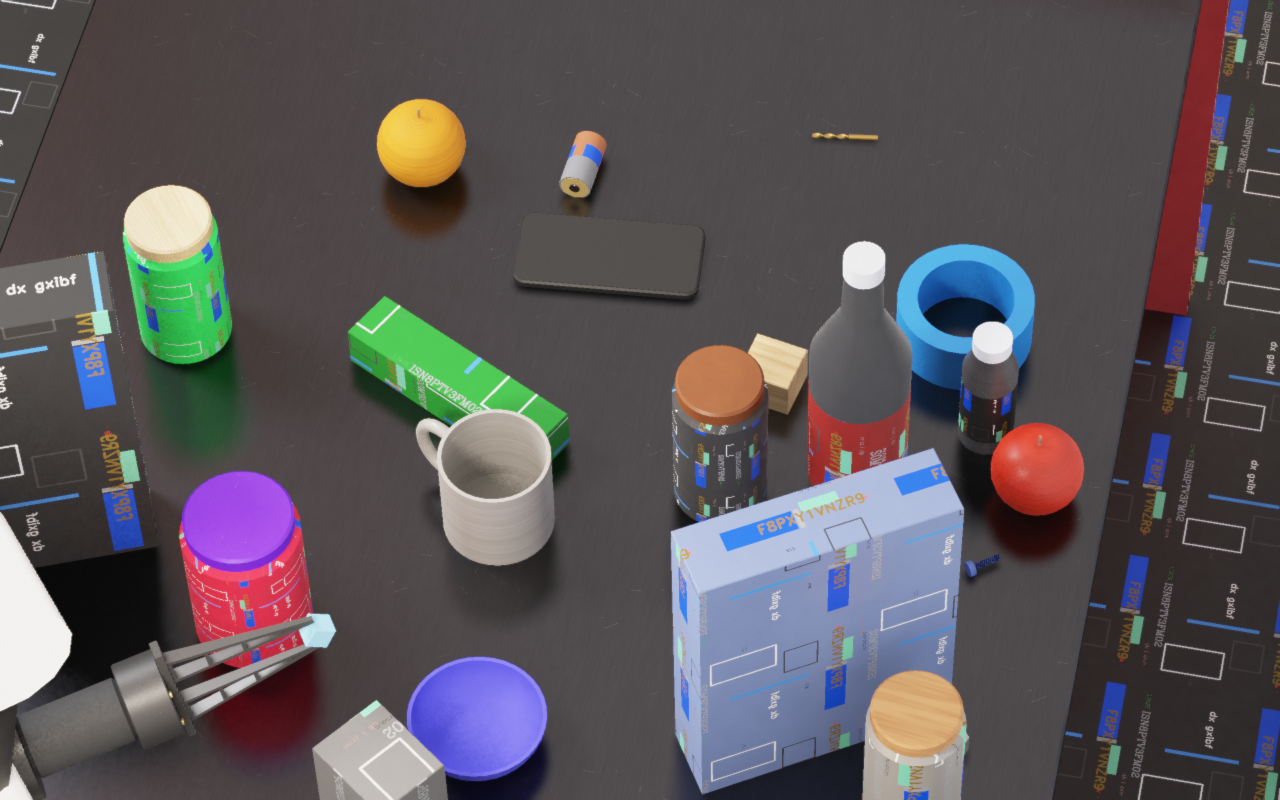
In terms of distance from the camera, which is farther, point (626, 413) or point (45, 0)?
point (45, 0)

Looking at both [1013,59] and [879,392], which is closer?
[879,392]

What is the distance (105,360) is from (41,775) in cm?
30.6

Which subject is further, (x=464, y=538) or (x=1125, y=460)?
(x=1125, y=460)

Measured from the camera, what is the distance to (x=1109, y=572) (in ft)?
14.644

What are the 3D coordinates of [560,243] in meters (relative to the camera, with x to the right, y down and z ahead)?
(-0.064, -0.126, 3.556)

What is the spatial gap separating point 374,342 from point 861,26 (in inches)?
20.79

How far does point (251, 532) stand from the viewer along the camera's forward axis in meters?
3.232

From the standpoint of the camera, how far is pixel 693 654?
3130 millimetres

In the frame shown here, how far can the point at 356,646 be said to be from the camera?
131.65 inches

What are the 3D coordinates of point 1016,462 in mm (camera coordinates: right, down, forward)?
(285, 47, 3359)

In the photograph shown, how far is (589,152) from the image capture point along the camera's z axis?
3.589 meters

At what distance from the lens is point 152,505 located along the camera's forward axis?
11.224ft

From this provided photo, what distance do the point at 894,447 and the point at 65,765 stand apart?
2.176ft

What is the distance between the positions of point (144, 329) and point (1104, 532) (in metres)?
1.340

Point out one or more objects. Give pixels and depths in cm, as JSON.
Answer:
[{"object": "jar", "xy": [177, 274], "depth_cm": 340.3}, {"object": "block", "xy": [780, 370], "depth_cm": 344.5}]

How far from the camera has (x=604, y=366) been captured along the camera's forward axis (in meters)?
3.494

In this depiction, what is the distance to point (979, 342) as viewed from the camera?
3348 millimetres
